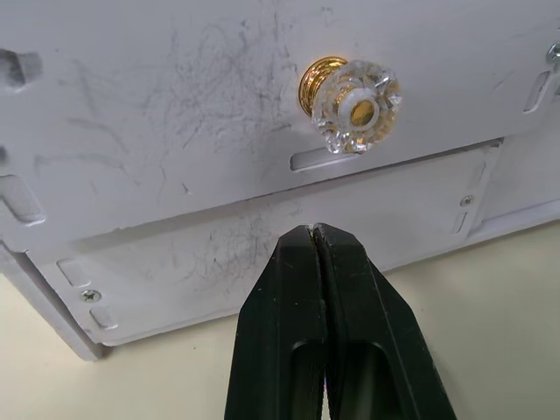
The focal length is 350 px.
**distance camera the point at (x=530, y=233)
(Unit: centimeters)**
~16 cm.

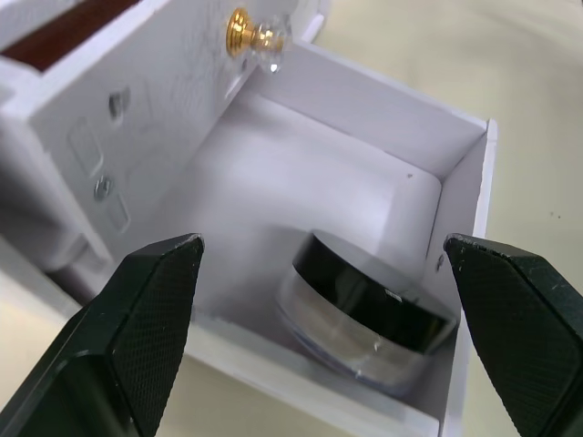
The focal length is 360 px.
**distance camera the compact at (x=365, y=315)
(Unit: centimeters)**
~10 cm.

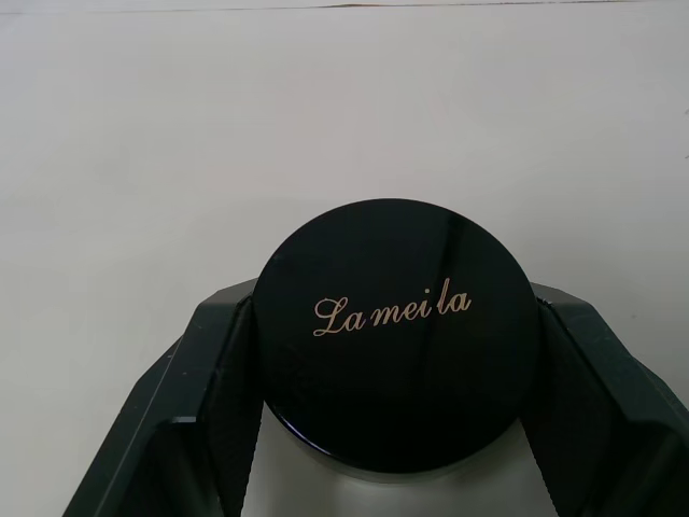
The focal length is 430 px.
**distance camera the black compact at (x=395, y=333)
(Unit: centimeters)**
~7 cm.

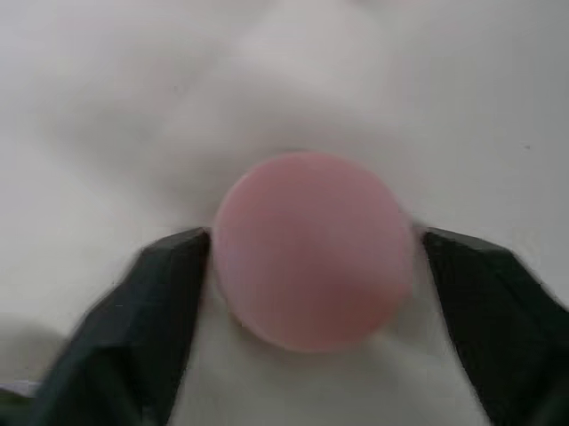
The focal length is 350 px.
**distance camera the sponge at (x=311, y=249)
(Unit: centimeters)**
~8 cm.

